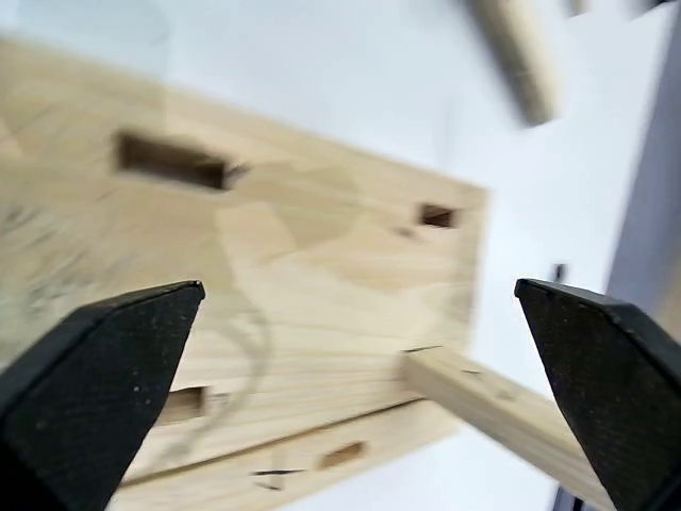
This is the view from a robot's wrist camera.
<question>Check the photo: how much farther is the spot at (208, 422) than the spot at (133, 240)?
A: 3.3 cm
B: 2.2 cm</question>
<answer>B</answer>
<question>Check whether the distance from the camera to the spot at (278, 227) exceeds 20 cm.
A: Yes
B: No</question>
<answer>B</answer>
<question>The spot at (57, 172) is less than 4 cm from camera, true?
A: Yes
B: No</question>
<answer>B</answer>
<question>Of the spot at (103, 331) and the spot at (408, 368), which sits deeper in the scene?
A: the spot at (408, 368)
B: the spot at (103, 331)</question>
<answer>A</answer>
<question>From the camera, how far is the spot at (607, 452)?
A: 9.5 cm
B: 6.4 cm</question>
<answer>B</answer>
